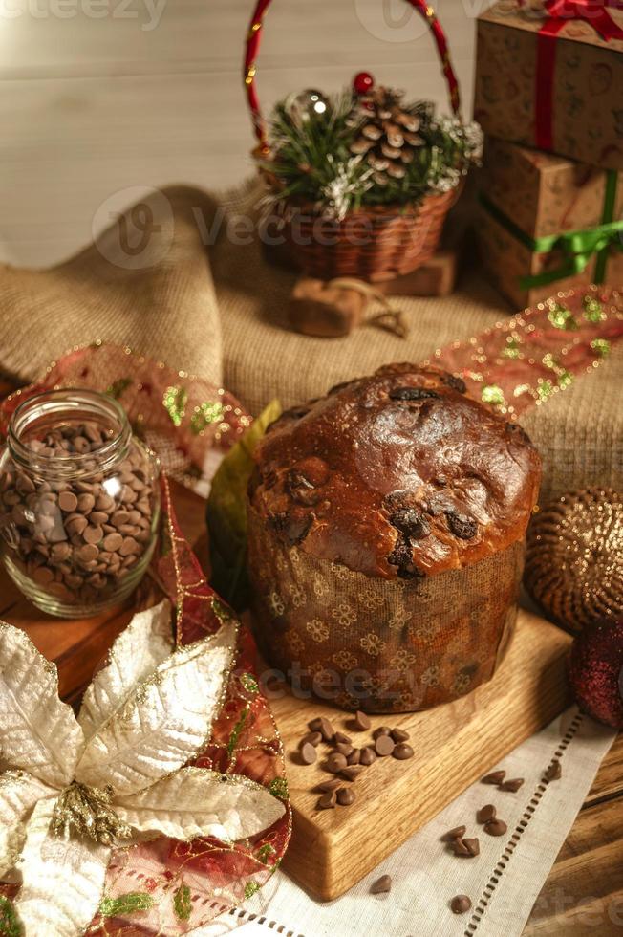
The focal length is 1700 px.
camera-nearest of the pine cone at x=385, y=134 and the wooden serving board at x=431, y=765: the wooden serving board
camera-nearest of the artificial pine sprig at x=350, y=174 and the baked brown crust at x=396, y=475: the baked brown crust
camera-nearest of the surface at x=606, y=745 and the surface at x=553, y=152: the surface at x=606, y=745
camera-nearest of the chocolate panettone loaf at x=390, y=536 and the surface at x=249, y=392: the chocolate panettone loaf at x=390, y=536
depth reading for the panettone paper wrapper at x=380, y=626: 30.1 in
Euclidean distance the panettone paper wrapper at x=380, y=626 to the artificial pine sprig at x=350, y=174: 13.1 in
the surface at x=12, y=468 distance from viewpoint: 31.3 in
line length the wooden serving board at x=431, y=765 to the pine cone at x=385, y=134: 15.9 in
